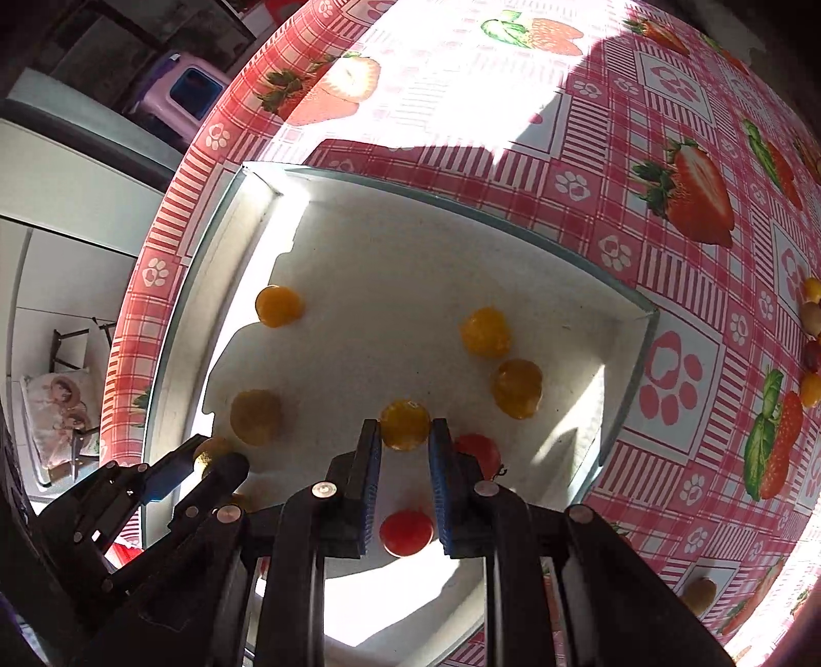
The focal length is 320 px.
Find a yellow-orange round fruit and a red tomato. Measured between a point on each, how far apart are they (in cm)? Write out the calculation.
Yellow-orange round fruit: pixel (405, 424), depth ≈ 11.6 cm
Red tomato: pixel (406, 532), depth ≈ 12.0 cm
Difference in the image plane ≈ 5.0 cm
Depth difference = 12.0 - 11.6 = 0.4 cm
Distance = √(difference in the image plane² + depth difference²) = √(5.0² + 0.4²) = 5.0 cm
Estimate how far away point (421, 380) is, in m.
0.138
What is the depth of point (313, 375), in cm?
15.0
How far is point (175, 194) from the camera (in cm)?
13.3
